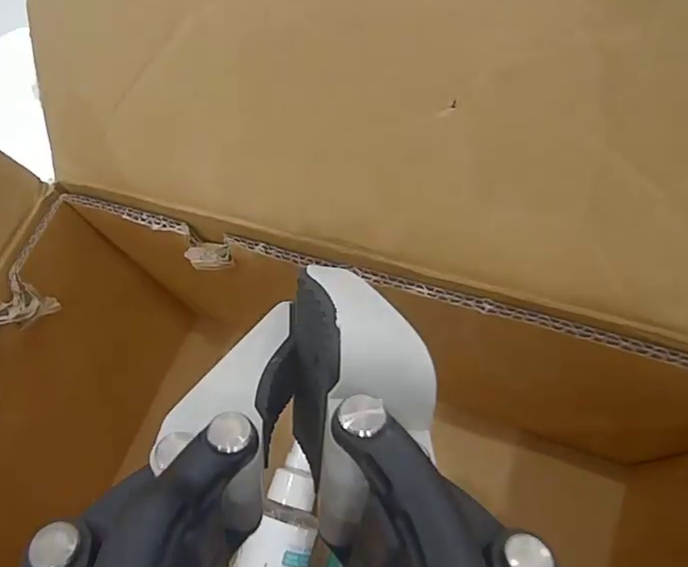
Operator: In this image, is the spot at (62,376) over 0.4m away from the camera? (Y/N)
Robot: N
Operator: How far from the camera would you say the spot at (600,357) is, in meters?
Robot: approximately 0.158m
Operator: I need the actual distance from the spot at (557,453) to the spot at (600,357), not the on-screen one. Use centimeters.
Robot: approximately 13.9cm
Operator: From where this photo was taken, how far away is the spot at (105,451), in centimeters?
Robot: approximately 28.7cm
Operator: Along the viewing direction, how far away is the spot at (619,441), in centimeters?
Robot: approximately 22.7cm
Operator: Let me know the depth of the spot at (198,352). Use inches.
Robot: approximately 13.3in
